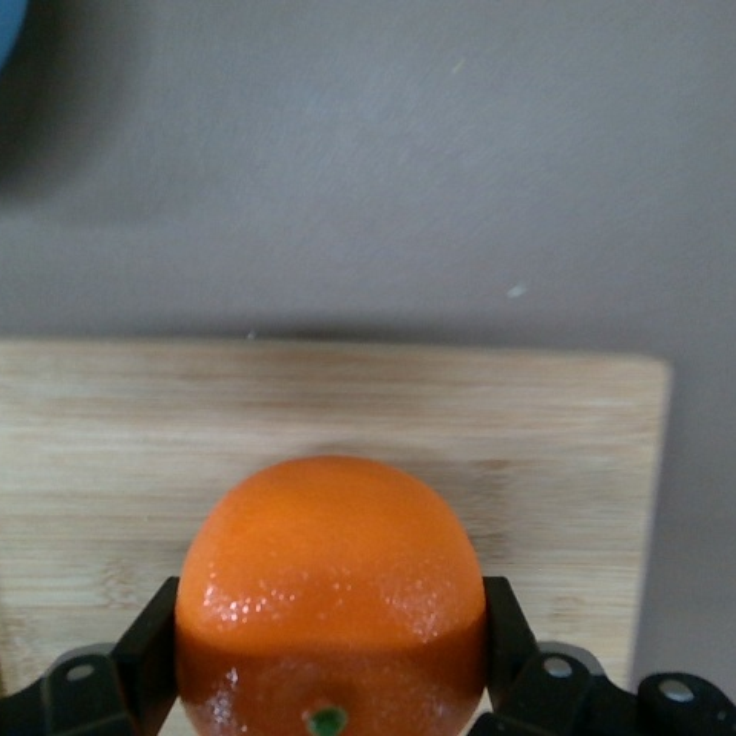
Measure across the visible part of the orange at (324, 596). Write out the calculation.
Actual size ≈ 6.9 cm
Edges: (178, 596), (483, 596)
Apparent size = 483 − 178 = 305 px
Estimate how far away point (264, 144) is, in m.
0.18
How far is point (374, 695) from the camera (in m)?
0.12
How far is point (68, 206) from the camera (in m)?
0.18
